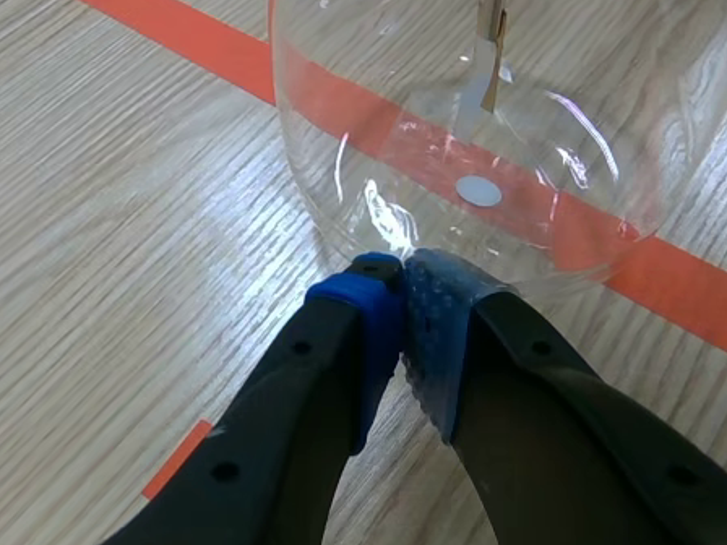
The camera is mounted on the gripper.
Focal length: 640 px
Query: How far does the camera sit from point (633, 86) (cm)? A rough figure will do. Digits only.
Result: 19
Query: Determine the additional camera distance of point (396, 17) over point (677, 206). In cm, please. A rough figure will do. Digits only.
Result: 5
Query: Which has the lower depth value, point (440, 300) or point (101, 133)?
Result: point (440, 300)
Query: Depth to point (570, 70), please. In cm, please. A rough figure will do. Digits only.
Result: 19
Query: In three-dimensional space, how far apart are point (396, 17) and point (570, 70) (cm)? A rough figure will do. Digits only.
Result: 6
